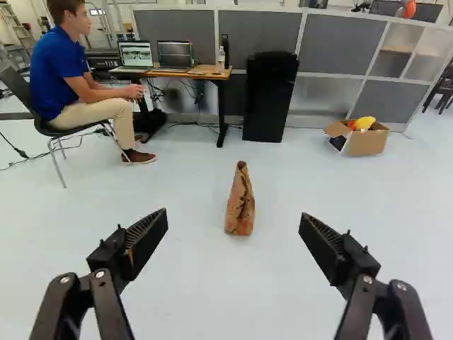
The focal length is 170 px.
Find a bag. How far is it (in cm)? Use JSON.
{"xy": [241, 202], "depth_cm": 91.9}
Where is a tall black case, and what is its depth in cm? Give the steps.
Location: (270, 99)
Edges: (245, 94), (290, 98)
Size in the image = √((290 − 245)² + (98 − 94)²) = 45 px
True size ≈ 43.4 cm
Distance = focal length × true size ÷ size in the image = 170 × 43.4 ÷ 45 = 164.0 cm
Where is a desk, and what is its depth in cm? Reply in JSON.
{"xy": [206, 73], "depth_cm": 140.5}
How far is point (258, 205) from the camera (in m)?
1.25
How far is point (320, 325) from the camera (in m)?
0.74
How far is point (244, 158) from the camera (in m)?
1.70
